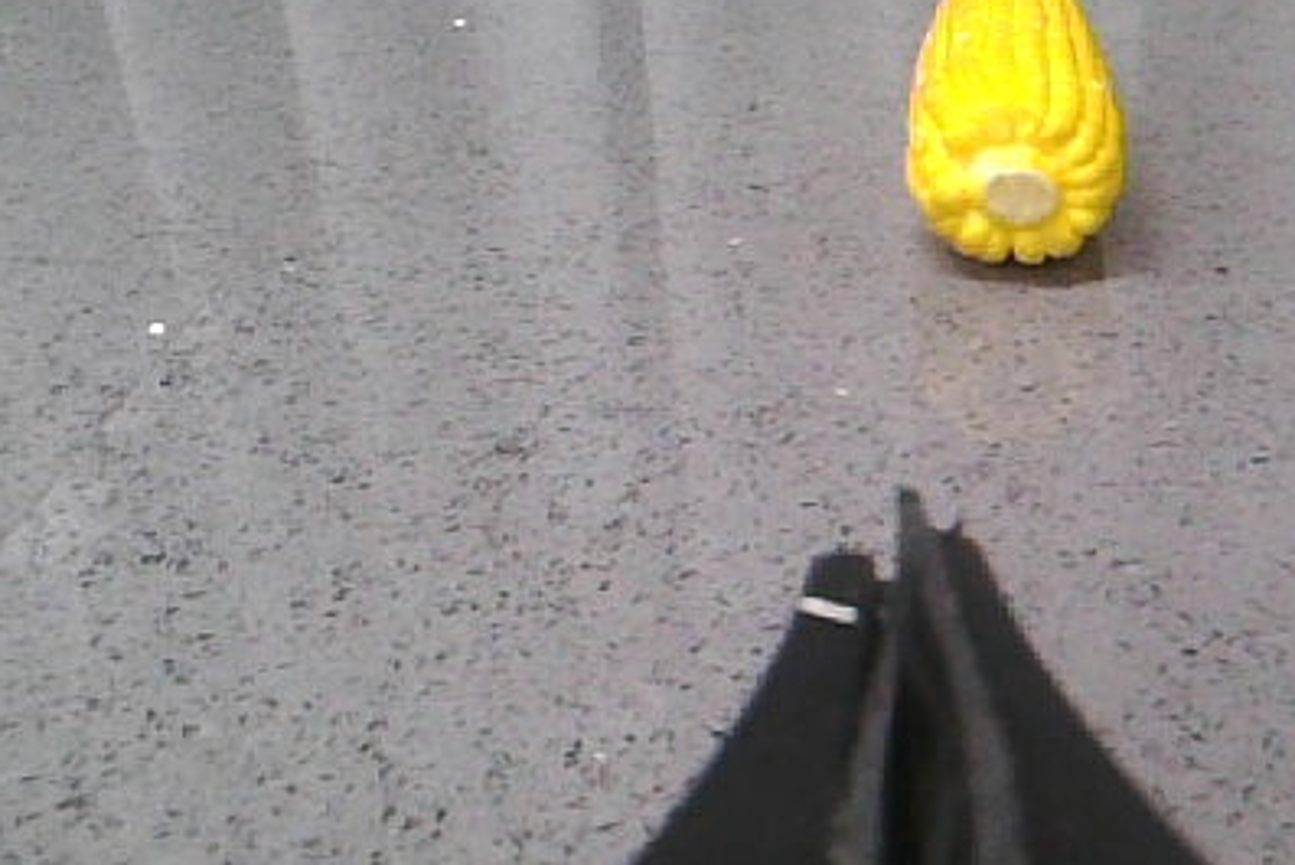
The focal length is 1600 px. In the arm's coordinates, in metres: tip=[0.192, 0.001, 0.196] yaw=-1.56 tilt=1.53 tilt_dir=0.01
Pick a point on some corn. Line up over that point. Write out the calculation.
Corn: pixel (1016, 115)
Spot straight below the gripper: below the image
Gap right in the image ≈ 0.025 m
Gap up in the image ≈ 0.247 m
Image right, in the arm's axes = (cos(yaw), sin(yaw)) = (cos(-1.56), sin(-1.56)) = (0.011, -1.000)
Image up, in the arm's axes = (-sin(yaw), cos(yaw)) = (1.000, 0.011)
Move = gap right · image right + gap up · image up = 0.025 · (0.011, -1.000) + 0.247 · (1.000, 0.011) = (0.247, -0.022) m
Target = tip + move = (0.192, 0.001) + (0.247, -0.022) = (0.439, -0.021) m
Length of the move = √(0.247² + (-0.022)²) = 0.248 m
Lined up before moving (within 0.02 m)? 0.248 ≥ 0.02, so no
